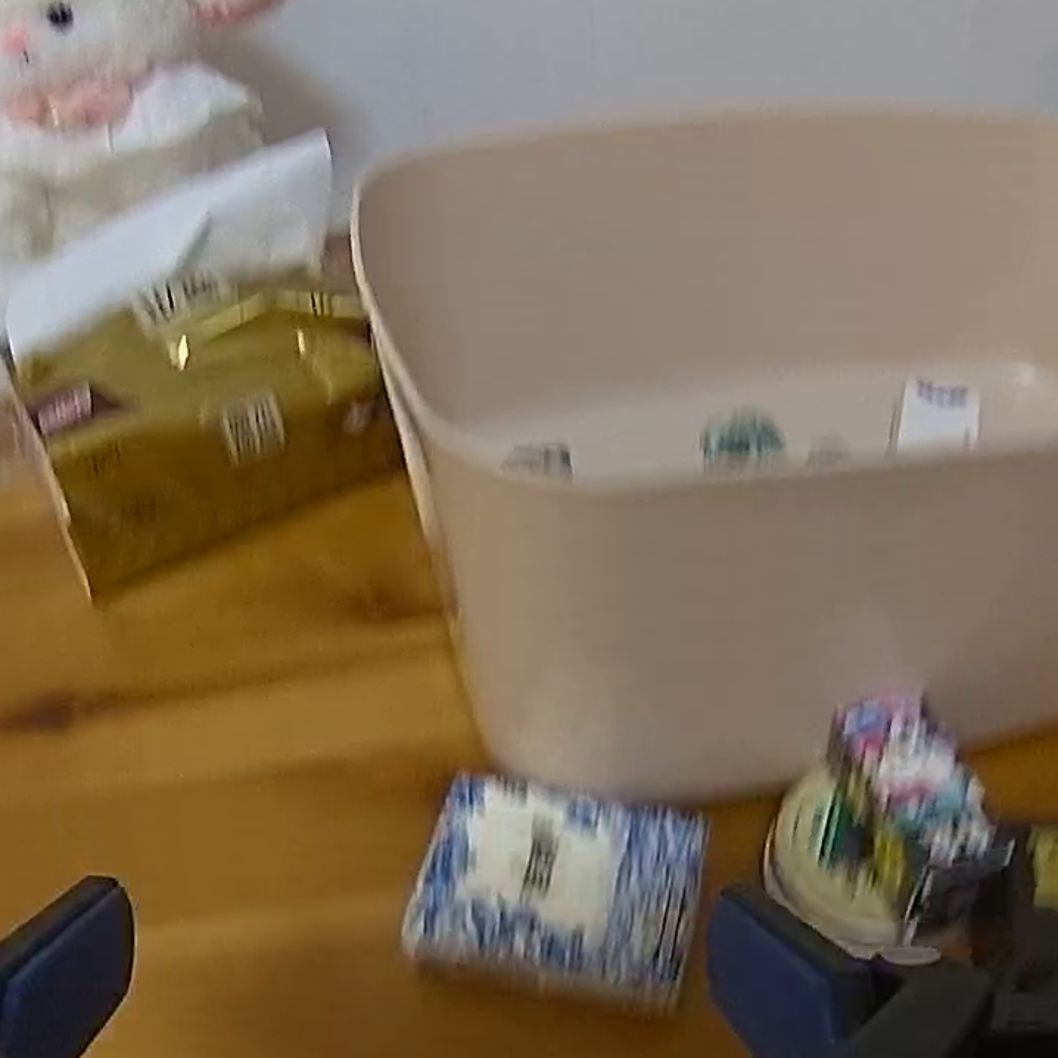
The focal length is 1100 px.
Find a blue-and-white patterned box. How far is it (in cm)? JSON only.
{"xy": [556, 898], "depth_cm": 24.8}
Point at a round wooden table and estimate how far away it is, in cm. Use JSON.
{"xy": [202, 736], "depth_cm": 32.7}
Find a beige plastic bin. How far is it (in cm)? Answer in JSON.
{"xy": [865, 500], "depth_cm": 20.1}
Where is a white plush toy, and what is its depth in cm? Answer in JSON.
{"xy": [99, 72], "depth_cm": 40.9}
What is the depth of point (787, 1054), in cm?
11.4
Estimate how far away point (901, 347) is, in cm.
40.7
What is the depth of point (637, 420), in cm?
40.8
